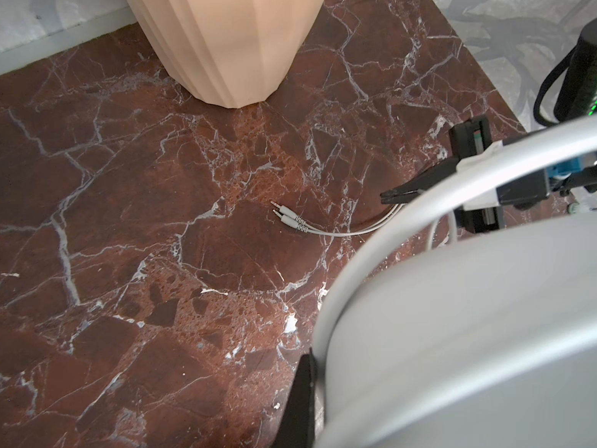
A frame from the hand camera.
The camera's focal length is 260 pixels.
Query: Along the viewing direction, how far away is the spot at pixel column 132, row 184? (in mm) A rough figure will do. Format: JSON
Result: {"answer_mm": 286}
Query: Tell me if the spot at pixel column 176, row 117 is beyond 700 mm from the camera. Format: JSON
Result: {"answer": false}
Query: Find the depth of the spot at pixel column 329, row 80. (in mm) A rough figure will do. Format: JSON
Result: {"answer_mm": 374}
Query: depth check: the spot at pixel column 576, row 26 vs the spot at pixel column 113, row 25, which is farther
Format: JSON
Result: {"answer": "spot at pixel column 576, row 26"}
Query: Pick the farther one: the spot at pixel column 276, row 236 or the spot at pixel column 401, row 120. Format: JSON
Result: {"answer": "spot at pixel column 401, row 120"}
